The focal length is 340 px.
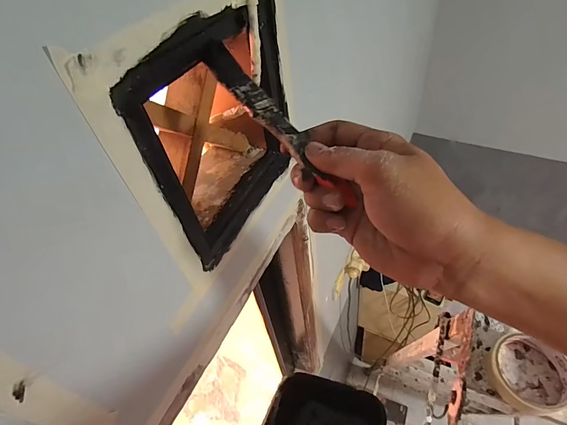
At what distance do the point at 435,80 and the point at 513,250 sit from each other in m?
1.88

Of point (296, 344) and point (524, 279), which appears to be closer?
point (524, 279)

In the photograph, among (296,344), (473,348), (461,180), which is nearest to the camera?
(473,348)

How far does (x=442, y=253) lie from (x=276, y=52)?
291mm

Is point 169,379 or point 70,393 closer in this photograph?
point 70,393

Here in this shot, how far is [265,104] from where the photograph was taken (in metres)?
0.26

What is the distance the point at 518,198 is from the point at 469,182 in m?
0.29

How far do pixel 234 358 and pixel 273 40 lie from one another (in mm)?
2040

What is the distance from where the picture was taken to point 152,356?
1.030 ft

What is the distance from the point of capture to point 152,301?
319 millimetres

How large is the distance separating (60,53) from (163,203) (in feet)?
0.41

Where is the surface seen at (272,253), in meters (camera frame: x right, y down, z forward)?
(-0.016, 0.062, 0.511)

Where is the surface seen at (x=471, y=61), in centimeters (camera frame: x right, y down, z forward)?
(93.7, -74.9, 162.7)

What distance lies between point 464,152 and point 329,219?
204.0 centimetres

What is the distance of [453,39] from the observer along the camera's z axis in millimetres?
1609

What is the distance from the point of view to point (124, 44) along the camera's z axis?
0.21 metres

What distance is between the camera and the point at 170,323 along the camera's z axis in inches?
12.87

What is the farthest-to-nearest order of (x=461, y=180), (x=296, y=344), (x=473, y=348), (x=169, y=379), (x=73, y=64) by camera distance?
(x=461, y=180)
(x=296, y=344)
(x=473, y=348)
(x=169, y=379)
(x=73, y=64)

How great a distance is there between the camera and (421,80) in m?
1.80

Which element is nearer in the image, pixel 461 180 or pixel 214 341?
pixel 214 341

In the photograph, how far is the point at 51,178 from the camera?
0.936ft

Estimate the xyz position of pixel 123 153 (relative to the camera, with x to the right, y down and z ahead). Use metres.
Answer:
(-0.107, -0.040, 0.231)

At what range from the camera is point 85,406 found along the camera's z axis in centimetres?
26.2
